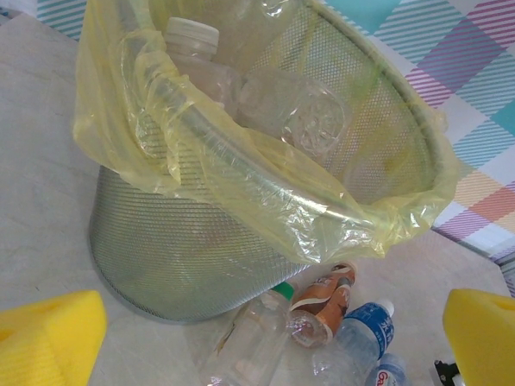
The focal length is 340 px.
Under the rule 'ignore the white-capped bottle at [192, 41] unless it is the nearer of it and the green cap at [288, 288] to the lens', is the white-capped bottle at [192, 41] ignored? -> no
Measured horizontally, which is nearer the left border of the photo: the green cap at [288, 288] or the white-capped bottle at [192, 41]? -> the white-capped bottle
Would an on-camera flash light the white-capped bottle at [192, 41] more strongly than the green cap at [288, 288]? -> yes
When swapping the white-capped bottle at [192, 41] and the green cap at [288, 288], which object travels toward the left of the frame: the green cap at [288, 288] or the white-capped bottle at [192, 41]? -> the green cap
